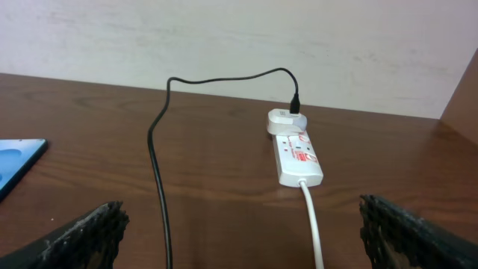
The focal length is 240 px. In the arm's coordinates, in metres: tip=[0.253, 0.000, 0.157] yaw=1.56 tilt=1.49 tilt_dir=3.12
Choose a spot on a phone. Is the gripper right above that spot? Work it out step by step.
Phone: pixel (20, 150)
Going straight down, the gripper lands: below the image
Offset right in the image ~ -0.301 m
Offset up in the image ~ 0.223 m
Image right, in the arm's axes = (cos(yaw), sin(yaw)) = (cos(1.56), sin(1.56)) = (0.011, 1.000)
Image up, in the arm's axes = (-sin(yaw), cos(yaw)) = (-1.000, 0.011)
Move = offset right * image right + offset up * image up = -0.301 * (0.011, 1.000) + 0.223 * (-1.000, 0.011) = (-0.226, -0.299) m
New position = tip + move = (0.253, 0.000) + (-0.226, -0.299) = (0.027, -0.299) m
Distance to move = sqrt((-0.226)**2 + (-0.299)**2) = 0.375 m
Lined up (within 0.02 m)? 0.375 >= 0.02, so no
